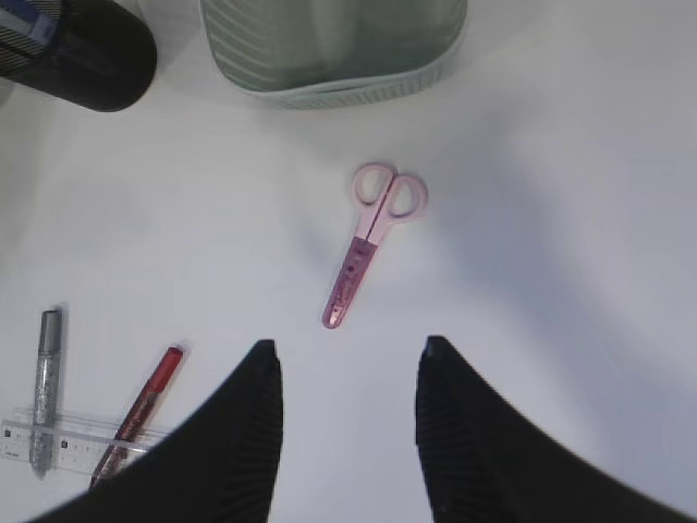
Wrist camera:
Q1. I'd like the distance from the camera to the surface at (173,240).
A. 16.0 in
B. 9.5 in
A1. A

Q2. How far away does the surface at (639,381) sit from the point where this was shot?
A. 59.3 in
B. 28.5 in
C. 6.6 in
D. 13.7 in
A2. D

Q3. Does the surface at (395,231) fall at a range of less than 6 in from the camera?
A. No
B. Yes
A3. A

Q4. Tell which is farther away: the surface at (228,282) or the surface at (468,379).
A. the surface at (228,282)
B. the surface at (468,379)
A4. A

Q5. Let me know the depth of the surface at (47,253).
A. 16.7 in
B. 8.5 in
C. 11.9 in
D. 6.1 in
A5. A

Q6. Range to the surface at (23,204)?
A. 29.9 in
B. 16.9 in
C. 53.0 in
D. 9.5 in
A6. B

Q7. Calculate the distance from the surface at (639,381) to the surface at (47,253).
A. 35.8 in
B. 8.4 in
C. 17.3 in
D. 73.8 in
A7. C

